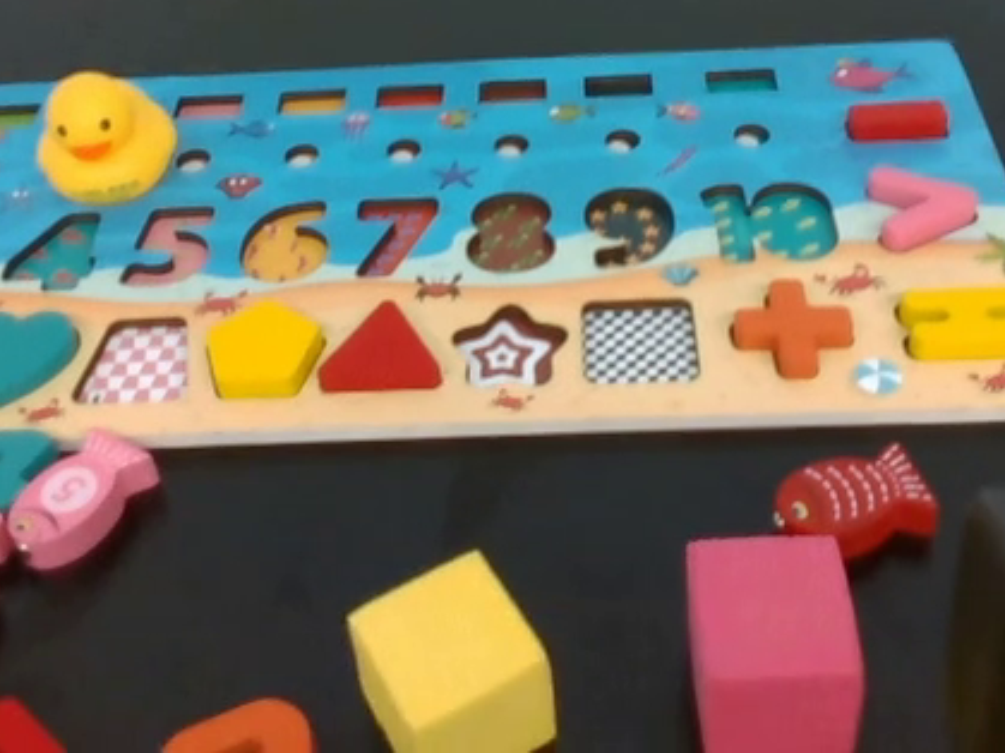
**To drag a cursor across this photo from the red fish at pixel (859, 502) to the pink fish at pixel (70, 507), which way would you move the mouse, left or right?**
left

**After a horizontal flip of the picture, would the larger yellow cube at pixel (454, 670) sit further to the left or right than the red fish at pixel (859, 502)?**
right

**Which appears later when sweeping across the photo from right to left, the pink cube at pixel (768, 598) or the larger yellow cube at pixel (454, 670)?**
the larger yellow cube

**If the pink cube at pixel (768, 598) were pushed sideways until it fit snugly against the pink fish at pixel (70, 507), which way would it travel in the photo, right or left?**
left

